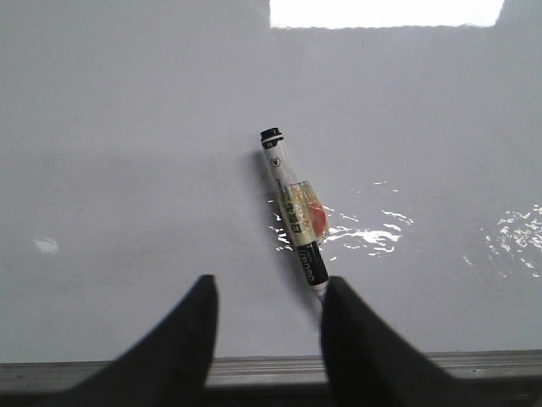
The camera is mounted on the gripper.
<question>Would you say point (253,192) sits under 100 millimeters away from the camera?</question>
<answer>No</answer>
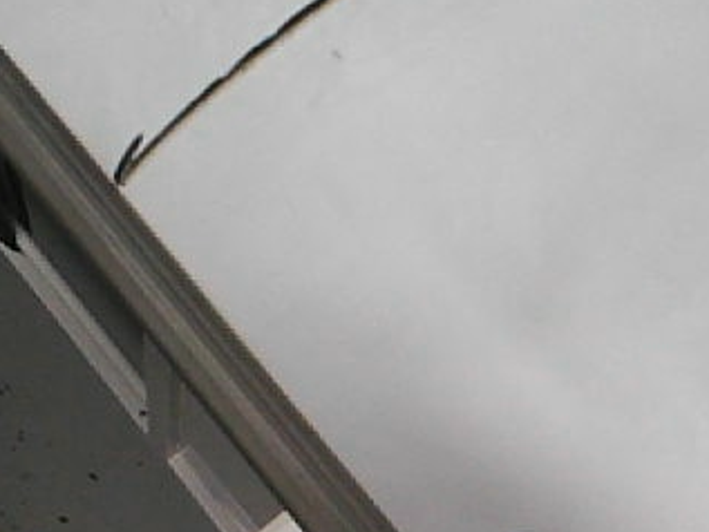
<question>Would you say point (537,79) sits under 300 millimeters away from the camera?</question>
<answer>Yes</answer>
